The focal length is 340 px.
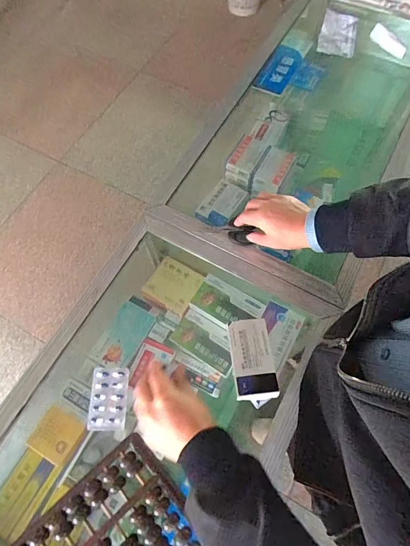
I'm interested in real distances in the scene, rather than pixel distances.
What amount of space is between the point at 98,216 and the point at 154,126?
0.632m

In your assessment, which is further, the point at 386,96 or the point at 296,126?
the point at 386,96

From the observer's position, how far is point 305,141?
3.678 ft

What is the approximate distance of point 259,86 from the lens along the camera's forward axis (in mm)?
761

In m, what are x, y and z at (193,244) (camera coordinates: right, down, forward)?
(-0.021, -0.052, 0.607)

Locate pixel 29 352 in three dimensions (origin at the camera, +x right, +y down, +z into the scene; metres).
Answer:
(-0.718, 0.326, 1.382)

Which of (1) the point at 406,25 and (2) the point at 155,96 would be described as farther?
(2) the point at 155,96

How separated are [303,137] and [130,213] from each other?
87.3 centimetres

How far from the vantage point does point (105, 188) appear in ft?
5.607

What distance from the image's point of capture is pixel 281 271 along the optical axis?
57.9cm

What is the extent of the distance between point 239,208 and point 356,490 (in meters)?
0.684

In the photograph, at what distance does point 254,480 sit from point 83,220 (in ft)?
4.813

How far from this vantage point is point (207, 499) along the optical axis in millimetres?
340

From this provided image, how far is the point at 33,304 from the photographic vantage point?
4.772 feet

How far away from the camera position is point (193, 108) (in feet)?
6.490

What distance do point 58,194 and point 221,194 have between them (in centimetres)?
114.9

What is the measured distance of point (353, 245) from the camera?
459 millimetres

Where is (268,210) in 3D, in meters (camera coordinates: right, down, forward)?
(0.099, -0.098, 0.528)

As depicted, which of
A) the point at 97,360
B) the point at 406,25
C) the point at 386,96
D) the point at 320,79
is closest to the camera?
the point at 97,360

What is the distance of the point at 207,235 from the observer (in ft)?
2.000

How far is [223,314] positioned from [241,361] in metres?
0.195

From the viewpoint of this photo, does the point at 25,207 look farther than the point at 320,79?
Yes

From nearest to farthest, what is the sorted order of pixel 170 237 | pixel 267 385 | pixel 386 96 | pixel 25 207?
1. pixel 267 385
2. pixel 170 237
3. pixel 386 96
4. pixel 25 207
